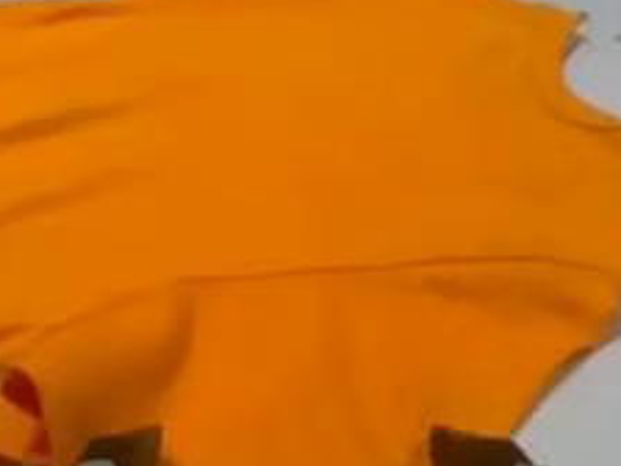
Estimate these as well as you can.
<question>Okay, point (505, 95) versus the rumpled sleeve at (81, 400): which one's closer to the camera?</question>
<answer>Pretty sure it's the rumpled sleeve at (81, 400).</answer>
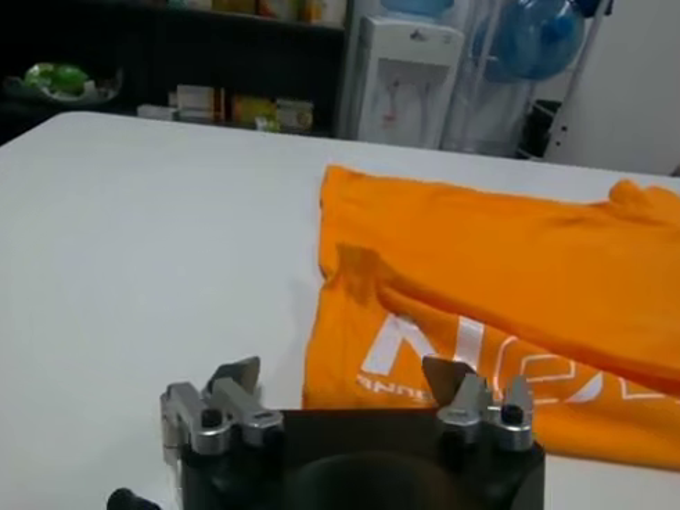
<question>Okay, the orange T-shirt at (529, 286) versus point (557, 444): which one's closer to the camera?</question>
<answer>Pretty sure it's point (557, 444).</answer>
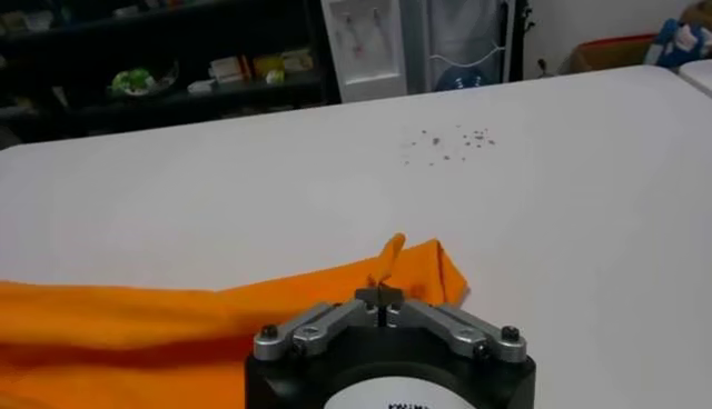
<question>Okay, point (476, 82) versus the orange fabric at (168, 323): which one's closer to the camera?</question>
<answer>Pretty sure it's the orange fabric at (168, 323).</answer>
